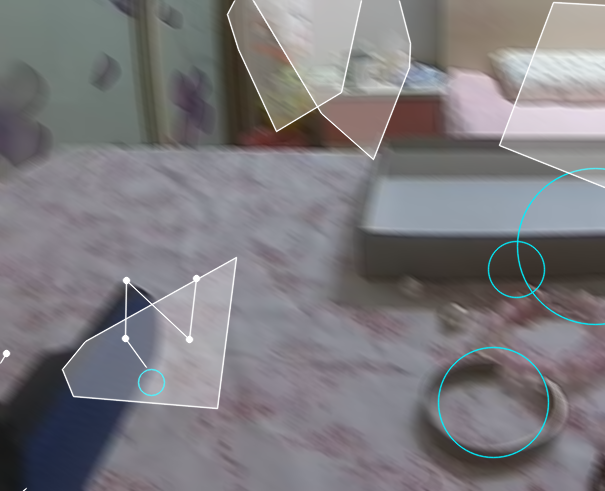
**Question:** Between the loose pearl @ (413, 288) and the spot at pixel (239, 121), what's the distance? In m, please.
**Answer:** 2.2

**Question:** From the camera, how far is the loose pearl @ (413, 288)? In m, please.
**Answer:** 0.4

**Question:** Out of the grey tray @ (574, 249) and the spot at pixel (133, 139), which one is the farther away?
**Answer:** spot at pixel (133, 139)

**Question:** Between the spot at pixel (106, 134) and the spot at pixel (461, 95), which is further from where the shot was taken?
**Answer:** spot at pixel (461, 95)

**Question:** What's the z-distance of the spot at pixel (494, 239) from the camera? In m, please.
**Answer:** 0.3

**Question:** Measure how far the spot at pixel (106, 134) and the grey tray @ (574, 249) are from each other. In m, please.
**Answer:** 1.4

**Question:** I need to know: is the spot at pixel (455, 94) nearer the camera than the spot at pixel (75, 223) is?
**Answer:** nope

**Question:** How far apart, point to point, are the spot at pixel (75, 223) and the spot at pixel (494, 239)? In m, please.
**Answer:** 0.3

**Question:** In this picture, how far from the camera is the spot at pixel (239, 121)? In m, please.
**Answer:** 2.5

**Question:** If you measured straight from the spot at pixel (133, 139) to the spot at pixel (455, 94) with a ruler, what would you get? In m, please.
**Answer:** 1.1

